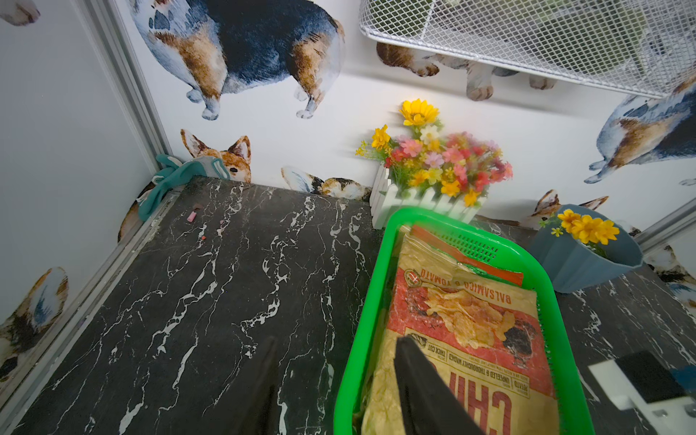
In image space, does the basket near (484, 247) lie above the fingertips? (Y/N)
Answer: Y
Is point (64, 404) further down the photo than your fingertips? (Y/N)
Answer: Y
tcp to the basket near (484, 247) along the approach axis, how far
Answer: 0.300 m
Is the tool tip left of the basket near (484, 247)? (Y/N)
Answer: Y
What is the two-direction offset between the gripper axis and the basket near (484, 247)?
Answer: 0.258 m to the right, then 0.160 m down
